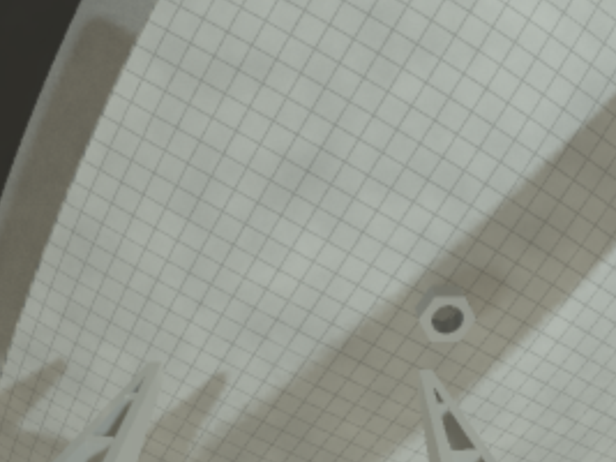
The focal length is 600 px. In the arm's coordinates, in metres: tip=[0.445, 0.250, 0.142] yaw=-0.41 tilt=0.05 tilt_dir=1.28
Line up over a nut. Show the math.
Nut: pixel (444, 326)
Going straight down, the gripper lands at: (306, 230)
Gap right in the picture ≈ 0.070 m
Gap up in the picture ≈ -0.049 m
Picture right, in the arm's axes = (cos(yaw), sin(yaw)) = (cos(-0.41), sin(-0.41)) = (0.917, -0.399)
Picture up, in the arm's axes = (-sin(yaw), cos(yaw)) = (0.399, 0.917)
Move = gap right * picture right + gap up * picture up = 0.070 * (0.917, -0.399) + (-0.049) * (0.399, 0.917) = (0.045, -0.073) m
New position = tip + move = (0.445, 0.250) + (0.045, -0.073) = (0.490, 0.177) m
Length of the move = sqrt(0.045^2 + (-0.073)^2) = 0.086 m
Lined up to begin with (within 0.02 m)? 0.086 >= 0.02, so no
